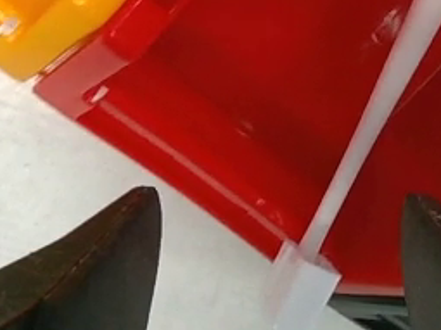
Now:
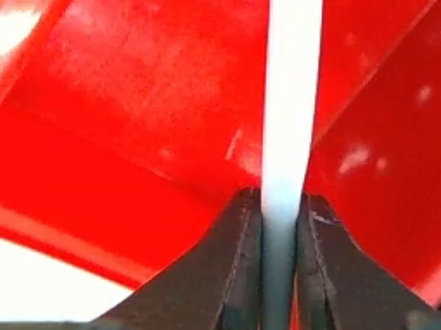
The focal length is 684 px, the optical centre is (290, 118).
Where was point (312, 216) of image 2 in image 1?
on the gripper
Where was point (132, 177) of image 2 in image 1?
[233, 126]
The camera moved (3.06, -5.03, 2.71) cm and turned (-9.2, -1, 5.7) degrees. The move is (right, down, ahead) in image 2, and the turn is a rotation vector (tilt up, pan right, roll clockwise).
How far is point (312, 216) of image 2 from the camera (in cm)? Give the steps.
Match in image 1: it moves with the camera, so can't triangulate
Estimated depth ≈ 12.1 cm
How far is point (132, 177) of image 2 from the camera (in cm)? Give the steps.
Match in image 1: (233, 126)
Lens distortion: small
With the camera's turn undone = (233, 126) rotated by (9.2, 1, -5.7) degrees = (240, 21)
Disparity in y = 21 - 177 = -156 px
Pixels from centre = 21 - 118 = -97 px
Depth = (focal length × move down - pixels from centre × move ahead) / disparity = (684 × (-5.03) - (-97) × 2.71) / (-156) = (-3440.52 - (-262.87)) / (-156) = -3177.65 / (-156) = 20.4 cm
